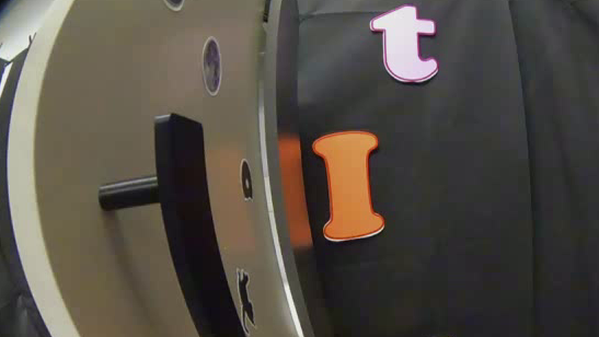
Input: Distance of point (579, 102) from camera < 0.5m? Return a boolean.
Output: False
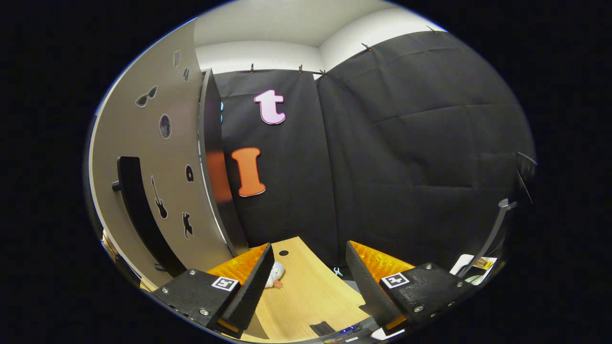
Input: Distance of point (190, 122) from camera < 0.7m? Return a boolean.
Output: True
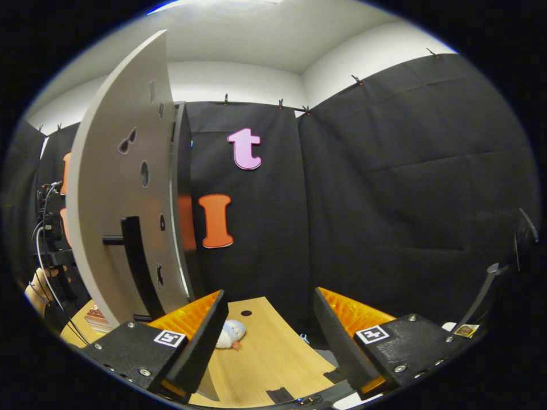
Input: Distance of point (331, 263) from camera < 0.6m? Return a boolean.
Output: False
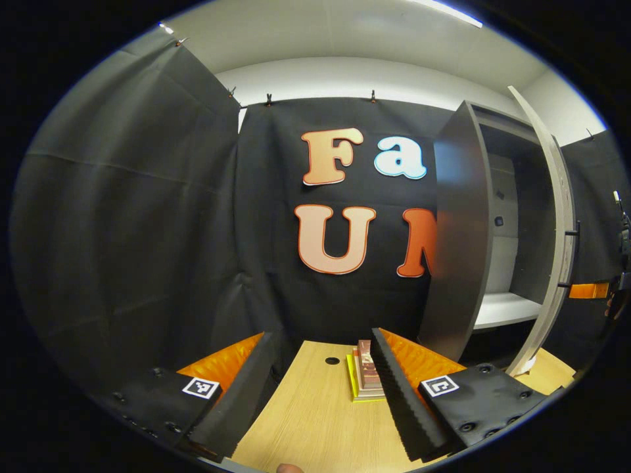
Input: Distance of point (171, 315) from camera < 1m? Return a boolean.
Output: True
